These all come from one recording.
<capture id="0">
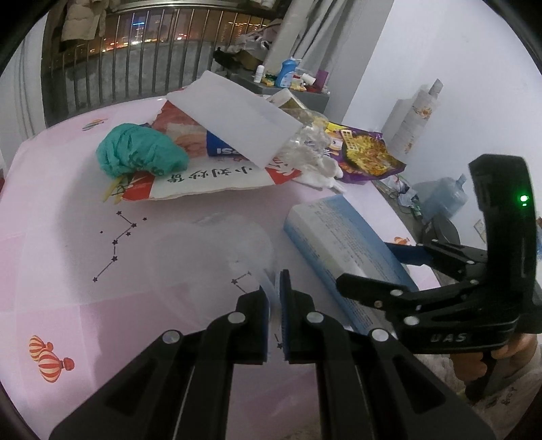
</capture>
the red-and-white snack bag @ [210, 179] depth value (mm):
166
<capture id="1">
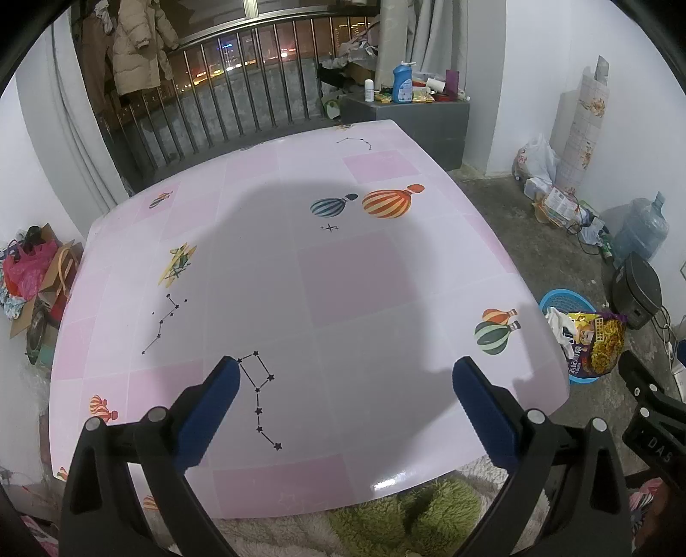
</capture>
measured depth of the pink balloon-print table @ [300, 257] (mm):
258
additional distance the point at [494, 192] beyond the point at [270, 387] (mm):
904
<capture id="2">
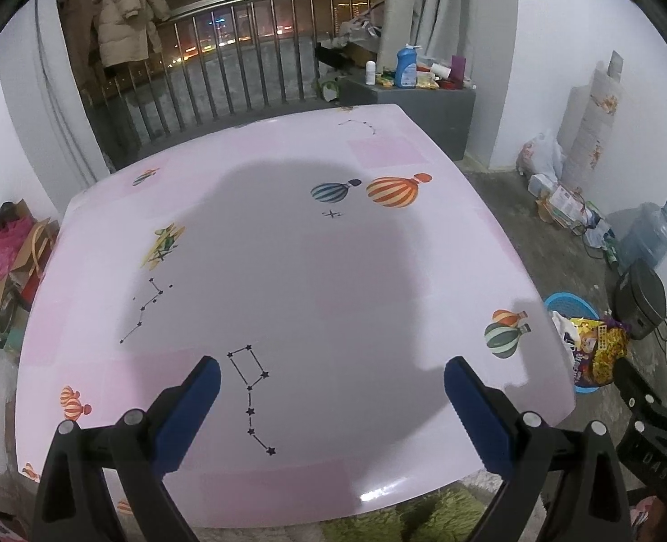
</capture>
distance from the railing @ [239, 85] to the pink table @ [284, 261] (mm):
2318
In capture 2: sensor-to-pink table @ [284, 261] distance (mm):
239
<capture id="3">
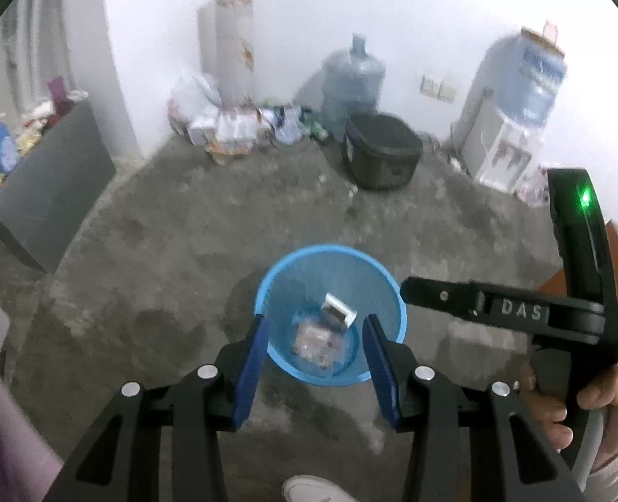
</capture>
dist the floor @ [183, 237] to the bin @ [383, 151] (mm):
648
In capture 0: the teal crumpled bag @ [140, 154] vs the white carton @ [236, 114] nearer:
teal crumpled bag
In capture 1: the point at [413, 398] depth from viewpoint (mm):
169
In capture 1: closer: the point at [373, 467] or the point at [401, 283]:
point at [373, 467]
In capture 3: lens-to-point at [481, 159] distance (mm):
951
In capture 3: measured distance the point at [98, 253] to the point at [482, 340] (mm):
1223
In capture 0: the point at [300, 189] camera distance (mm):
246
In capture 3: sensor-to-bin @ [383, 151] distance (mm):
720
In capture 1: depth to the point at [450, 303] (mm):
213
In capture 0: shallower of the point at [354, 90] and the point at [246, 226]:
point at [246, 226]
